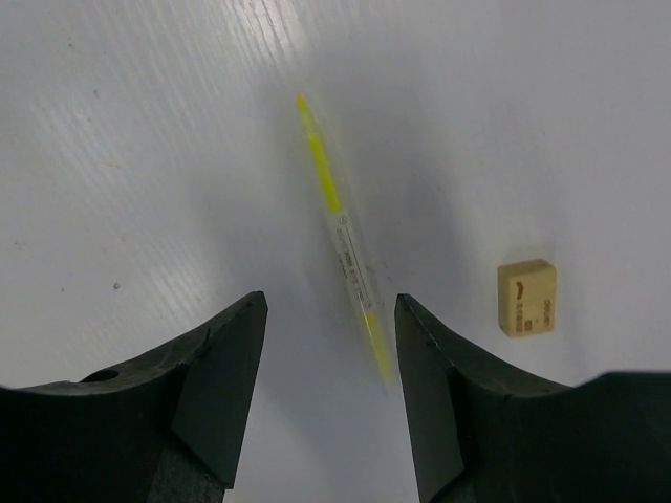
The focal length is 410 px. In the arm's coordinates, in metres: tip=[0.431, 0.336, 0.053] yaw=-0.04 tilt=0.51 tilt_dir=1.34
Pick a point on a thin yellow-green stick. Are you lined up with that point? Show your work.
Thin yellow-green stick: at (341, 236)
Where the gripper would land: (323, 265)
Gap right in the image: about 0.008 m
Gap up in the image: about 0.013 m
Image right, in the arm's axes = (cos(yaw), sin(yaw)) = (cos(-0.04), sin(-0.04)) = (0.999, -0.040)
Image up, in the arm's axes = (-sin(yaw), cos(yaw)) = (0.040, 0.999)
Move = gap right * image right + gap up * image up = 0.008 * (0.999, -0.040) + 0.013 * (0.040, 0.999) = (0.009, 0.013) m
Target = tip + move = (0.431, 0.336) + (0.009, 0.013) = (0.440, 0.349) m
Distance to move = sqrt(0.009^2 + 0.013^2) = 0.016 m
Lined up (within 0.02 m)? 0.016 < 0.02, so yes
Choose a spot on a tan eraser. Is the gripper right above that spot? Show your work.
Tan eraser: at (526, 299)
Where the gripper would land: (323, 265)
Gap right in the image: about 0.090 m
Gap up in the image: about -0.015 m
Image right, in the arm's axes = (cos(yaw), sin(yaw)) = (cos(-0.04), sin(-0.04)) = (0.999, -0.040)
Image up, in the arm's axes = (-sin(yaw), cos(yaw)) = (0.040, 0.999)
Move = gap right * image right + gap up * image up = 0.090 * (0.999, -0.040) + (-0.015) * (0.040, 0.999) = (0.089, -0.019) m
Target = tip + move = (0.431, 0.336) + (0.089, -0.019) = (0.520, 0.317) m
Distance to move = sqrt(0.089^2 + (-0.019)^2) = 0.091 m
Lined up (within 0.02 m)? 0.091 >= 0.02, so no
